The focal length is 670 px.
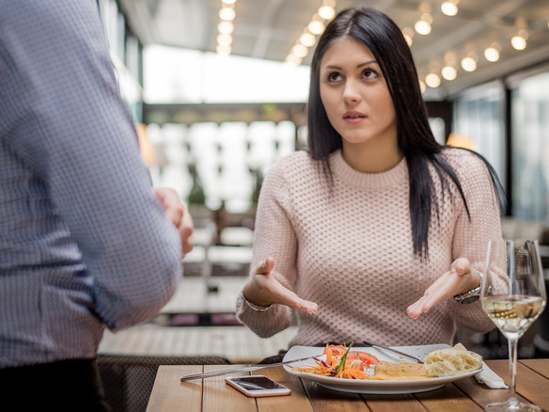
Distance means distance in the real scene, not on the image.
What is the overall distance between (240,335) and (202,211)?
516 cm

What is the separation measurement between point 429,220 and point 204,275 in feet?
10.5

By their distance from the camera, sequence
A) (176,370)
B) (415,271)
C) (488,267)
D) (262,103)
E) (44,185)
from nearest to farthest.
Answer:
(44,185) < (488,267) < (176,370) < (415,271) < (262,103)

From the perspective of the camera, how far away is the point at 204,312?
11.4 ft

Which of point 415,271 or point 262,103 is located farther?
point 262,103

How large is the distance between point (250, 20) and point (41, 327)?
9.58m

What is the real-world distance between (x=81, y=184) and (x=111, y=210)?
4 centimetres

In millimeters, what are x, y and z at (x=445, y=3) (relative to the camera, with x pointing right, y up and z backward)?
(1758, 2092, -7018)

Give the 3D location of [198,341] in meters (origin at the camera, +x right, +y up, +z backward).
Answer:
(-0.44, -0.80, -3.91)

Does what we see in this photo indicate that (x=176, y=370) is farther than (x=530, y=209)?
No

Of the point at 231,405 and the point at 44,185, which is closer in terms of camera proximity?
the point at 44,185

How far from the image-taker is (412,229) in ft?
5.37

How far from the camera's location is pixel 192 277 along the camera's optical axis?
4970 mm

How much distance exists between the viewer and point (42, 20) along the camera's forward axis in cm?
71

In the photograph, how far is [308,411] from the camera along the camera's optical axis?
102cm

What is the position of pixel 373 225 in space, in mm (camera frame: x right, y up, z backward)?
(243, -47, -1660)

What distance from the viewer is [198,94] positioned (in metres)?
12.7

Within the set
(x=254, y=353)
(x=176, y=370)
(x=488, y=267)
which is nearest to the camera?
(x=488, y=267)

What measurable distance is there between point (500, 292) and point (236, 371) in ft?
1.58

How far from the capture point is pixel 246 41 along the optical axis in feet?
37.1

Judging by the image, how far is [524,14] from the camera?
24.7 feet

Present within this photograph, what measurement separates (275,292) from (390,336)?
19.2 inches

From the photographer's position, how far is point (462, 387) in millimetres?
1142
